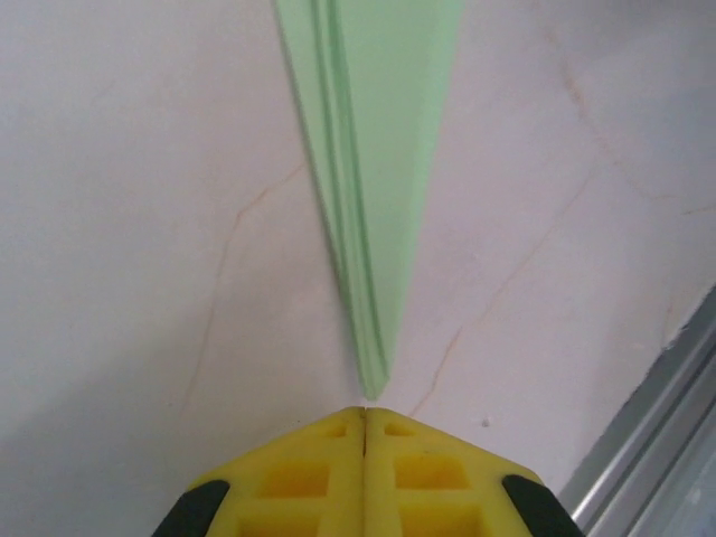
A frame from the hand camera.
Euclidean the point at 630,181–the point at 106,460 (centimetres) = 16.8
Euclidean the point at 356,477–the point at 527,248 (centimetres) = 8.7
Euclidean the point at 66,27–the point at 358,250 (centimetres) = 6.2
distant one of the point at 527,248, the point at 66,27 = point at 527,248
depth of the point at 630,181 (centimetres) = 14.9
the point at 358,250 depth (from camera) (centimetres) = 9.5
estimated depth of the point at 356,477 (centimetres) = 6.4
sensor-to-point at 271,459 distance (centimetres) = 7.0
